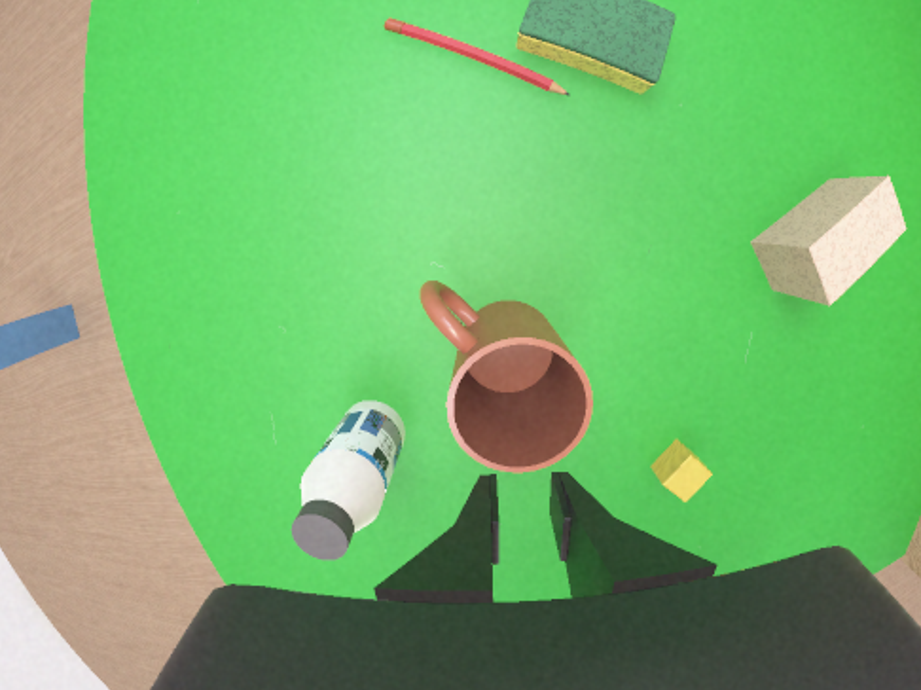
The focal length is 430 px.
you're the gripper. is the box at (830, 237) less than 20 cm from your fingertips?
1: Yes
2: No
2
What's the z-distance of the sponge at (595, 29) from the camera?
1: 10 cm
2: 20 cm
2
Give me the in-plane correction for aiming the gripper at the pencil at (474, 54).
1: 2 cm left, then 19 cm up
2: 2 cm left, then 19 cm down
1
